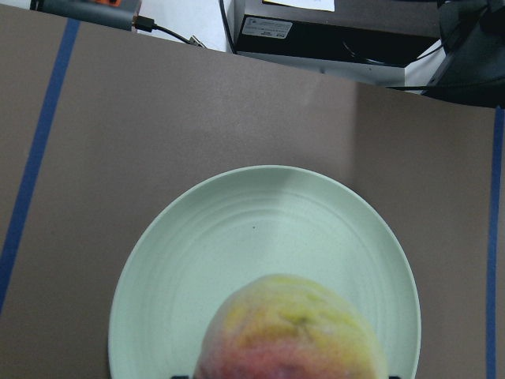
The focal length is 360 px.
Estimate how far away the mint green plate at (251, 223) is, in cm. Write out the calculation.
True size ≈ 21.8 cm
Opposite edges: (122, 272), (410, 272)
Size in the image = 410 − 122 = 288 px
Distance from the camera = focal length × true size ÷ size in the image = 360 × 21.8 ÷ 288 = 27.2 cm
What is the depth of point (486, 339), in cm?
32.6
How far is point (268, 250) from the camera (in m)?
0.295
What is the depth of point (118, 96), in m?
0.295
